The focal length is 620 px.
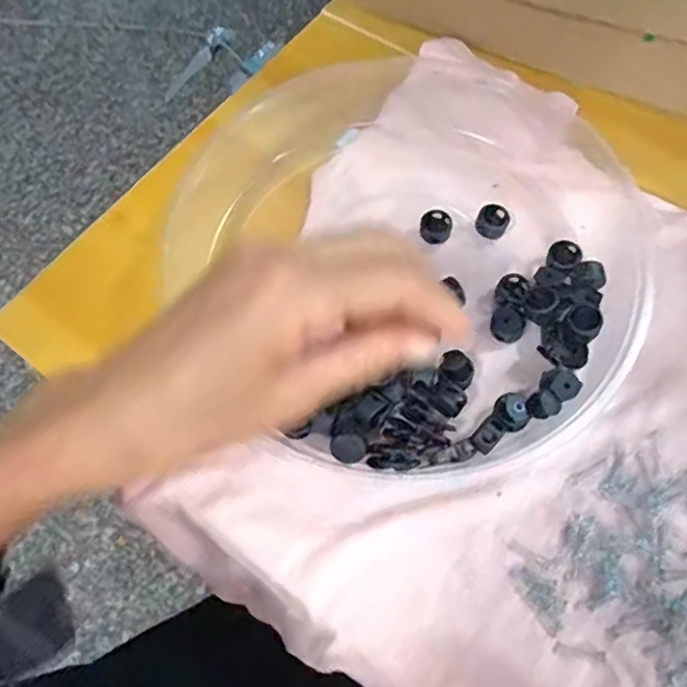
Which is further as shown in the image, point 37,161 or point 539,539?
point 37,161

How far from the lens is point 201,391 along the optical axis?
0.654 feet

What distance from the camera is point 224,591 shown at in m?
0.357

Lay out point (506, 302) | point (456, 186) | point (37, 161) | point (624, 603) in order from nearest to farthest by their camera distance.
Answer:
point (624, 603) → point (506, 302) → point (456, 186) → point (37, 161)

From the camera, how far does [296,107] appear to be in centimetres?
36.1

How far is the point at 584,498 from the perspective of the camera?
0.285 metres

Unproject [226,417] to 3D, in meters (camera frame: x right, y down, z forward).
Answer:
(-0.039, 0.025, 0.207)

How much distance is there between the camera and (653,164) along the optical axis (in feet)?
1.182

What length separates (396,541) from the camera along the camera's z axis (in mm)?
282

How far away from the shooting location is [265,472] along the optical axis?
0.298 m

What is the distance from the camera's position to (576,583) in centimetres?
27.0

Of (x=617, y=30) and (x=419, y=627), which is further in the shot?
(x=617, y=30)

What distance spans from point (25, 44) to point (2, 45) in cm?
4.2

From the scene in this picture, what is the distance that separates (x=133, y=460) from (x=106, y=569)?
68.4 centimetres

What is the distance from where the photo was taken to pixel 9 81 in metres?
1.167

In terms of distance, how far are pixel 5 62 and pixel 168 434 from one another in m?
1.278

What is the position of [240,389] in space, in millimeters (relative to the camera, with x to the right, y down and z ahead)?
(-33, 15, 202)

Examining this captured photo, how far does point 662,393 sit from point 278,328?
0.211 m

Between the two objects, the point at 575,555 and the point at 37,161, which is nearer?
the point at 575,555

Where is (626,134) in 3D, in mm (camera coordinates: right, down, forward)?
(168, -124, 371)

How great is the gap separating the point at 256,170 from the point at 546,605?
27.3 centimetres

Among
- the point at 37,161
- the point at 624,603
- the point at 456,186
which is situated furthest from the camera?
the point at 37,161

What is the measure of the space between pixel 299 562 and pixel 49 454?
0.419 feet
